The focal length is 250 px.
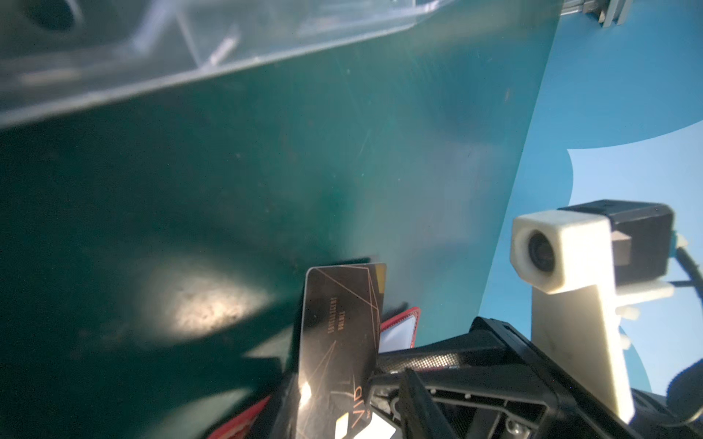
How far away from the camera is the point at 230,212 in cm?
6.5

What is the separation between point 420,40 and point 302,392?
0.154m

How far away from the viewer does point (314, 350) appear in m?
0.102

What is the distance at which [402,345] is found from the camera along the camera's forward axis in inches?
7.11

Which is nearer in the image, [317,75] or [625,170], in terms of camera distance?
[317,75]

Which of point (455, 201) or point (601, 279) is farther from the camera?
point (455, 201)

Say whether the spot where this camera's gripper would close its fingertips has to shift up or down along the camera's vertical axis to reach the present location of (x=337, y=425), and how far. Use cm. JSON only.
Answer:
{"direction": "down", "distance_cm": 3.5}

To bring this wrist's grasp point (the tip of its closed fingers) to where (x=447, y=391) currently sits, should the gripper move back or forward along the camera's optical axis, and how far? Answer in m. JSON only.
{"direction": "forward", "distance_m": 0.024}

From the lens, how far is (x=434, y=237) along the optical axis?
19.5 centimetres

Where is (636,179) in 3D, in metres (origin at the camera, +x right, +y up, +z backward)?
(0.505, 0.087, -0.429)

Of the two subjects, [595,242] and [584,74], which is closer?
[595,242]

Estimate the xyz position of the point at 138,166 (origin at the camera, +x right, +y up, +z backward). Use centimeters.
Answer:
(-4.1, 1.2, -4.8)

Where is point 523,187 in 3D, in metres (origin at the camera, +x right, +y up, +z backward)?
(0.367, 0.087, -0.511)

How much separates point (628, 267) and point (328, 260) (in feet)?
0.381

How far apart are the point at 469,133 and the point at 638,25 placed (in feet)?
1.612

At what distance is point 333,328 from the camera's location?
10.7 centimetres

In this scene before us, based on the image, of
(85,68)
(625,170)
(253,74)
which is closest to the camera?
(85,68)

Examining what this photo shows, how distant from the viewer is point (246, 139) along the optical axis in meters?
0.063

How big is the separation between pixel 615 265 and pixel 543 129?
0.520 meters

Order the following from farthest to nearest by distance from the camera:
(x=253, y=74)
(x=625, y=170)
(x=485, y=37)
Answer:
(x=625, y=170) → (x=485, y=37) → (x=253, y=74)

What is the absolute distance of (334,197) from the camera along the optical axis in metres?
0.094

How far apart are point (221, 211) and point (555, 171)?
0.620 m

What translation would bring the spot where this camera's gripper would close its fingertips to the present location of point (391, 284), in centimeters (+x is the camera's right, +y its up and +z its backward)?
(2.7, 2.0, -5.8)

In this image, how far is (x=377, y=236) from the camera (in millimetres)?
126

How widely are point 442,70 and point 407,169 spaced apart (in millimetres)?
58

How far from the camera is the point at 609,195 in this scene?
45.1 cm

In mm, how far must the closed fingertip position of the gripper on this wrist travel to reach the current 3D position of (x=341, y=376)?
23
